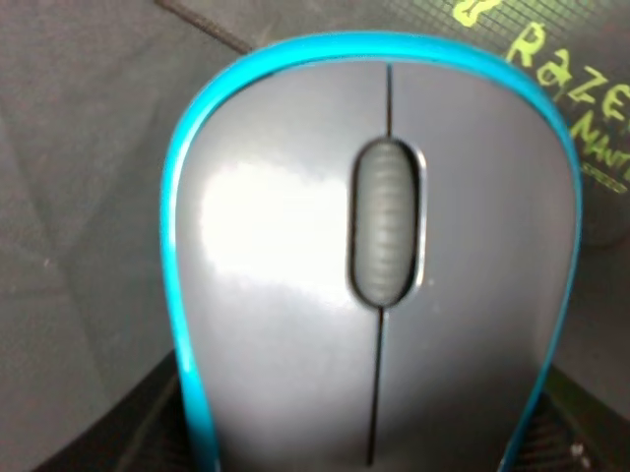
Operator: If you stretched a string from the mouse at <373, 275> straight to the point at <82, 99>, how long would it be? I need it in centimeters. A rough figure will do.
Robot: 20 cm
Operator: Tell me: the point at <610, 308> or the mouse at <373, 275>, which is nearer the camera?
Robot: The mouse at <373, 275>
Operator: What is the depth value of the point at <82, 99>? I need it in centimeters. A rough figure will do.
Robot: 24 cm
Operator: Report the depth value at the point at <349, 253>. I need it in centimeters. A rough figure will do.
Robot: 8 cm
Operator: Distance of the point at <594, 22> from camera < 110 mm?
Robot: No
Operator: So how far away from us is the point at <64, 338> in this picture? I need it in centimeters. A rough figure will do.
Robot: 26 cm
